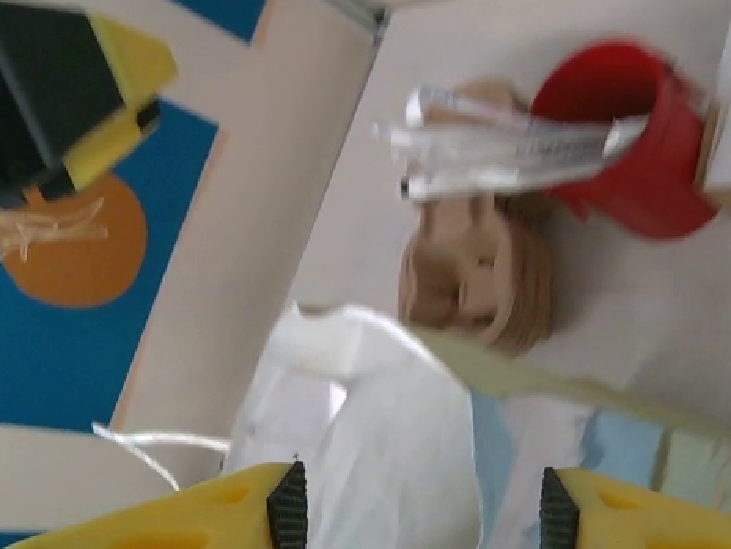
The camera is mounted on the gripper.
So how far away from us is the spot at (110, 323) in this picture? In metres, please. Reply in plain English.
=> The spot at (110, 323) sits about 0.767 m away.
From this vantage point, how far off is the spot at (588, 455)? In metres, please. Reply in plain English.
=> The spot at (588, 455) sits about 0.217 m away.
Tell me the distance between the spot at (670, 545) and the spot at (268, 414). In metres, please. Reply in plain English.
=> Straight line: 0.228 m.
